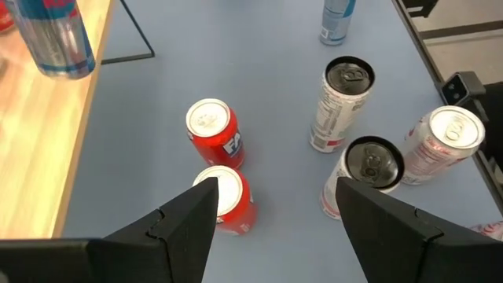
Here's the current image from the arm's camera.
Prompt: Suppose a calibration error shifted a marker from the silver can at <444, 138> to the red can at <210, 119>. In which direction is the shift, left or right?
Response: left

Prompt: With the gripper at the image centre, which of its sides is more likely to bump the blue can at <48, 19>, right or left?
Response: left

Prompt: If the silver can at <444, 138> slid into the blue can at <48, 19>, which way would the blue can at <48, 19> get knocked from the camera's view, left or right?
Response: left

Prompt: Scanning this photo from bottom to top, which of the blue can at <48, 19> or the silver can at <444, 138> do you reach last?
Response: the blue can

